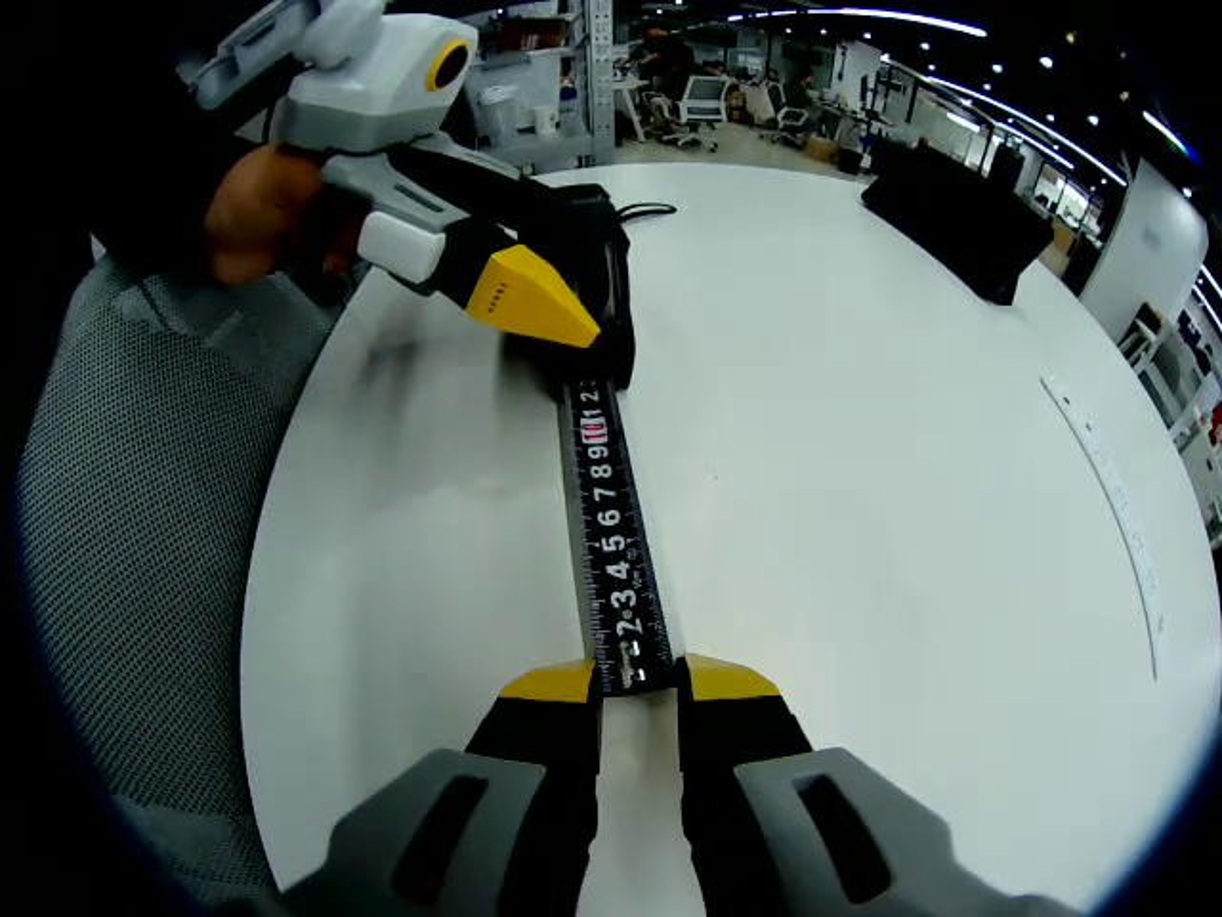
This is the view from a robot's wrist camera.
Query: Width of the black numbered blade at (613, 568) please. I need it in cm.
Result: Approx. 2.3 centimetres.
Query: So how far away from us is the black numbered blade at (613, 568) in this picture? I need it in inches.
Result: Approx. 4.9 inches.
